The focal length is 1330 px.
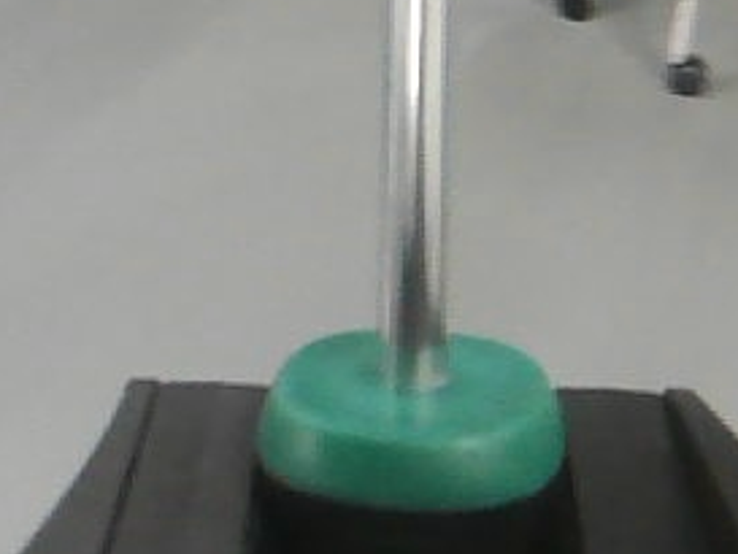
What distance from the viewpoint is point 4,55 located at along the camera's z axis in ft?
6.920

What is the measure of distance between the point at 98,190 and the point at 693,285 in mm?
817

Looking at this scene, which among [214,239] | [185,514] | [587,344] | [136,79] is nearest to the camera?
[185,514]

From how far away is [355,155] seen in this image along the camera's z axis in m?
1.878

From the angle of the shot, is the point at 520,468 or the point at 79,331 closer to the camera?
the point at 520,468

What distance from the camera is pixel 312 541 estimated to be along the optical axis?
11.3 cm

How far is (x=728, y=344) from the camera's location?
158.3 cm

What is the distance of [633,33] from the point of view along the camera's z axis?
199.7 centimetres

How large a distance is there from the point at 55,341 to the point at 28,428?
0.129m

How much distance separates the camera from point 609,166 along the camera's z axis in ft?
5.917

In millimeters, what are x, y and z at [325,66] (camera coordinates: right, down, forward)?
(-66, -321, 2021)

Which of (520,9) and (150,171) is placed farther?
(520,9)

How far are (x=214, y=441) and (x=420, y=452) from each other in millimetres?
19

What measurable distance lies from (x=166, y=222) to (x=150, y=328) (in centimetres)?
18.7

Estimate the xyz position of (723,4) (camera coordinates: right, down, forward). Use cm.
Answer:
(54.8, -42.1, 202.1)

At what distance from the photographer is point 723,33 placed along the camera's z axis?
6.467 ft

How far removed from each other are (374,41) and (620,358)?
0.674 m

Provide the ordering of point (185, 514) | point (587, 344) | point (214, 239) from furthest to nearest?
point (214, 239) > point (587, 344) > point (185, 514)

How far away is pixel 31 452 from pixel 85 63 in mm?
731

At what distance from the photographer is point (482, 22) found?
2.046m

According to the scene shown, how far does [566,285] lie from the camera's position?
5.471 feet

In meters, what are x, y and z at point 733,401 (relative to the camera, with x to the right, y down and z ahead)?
(0.412, 0.139, 1.523)

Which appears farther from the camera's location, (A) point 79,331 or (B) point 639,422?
(A) point 79,331
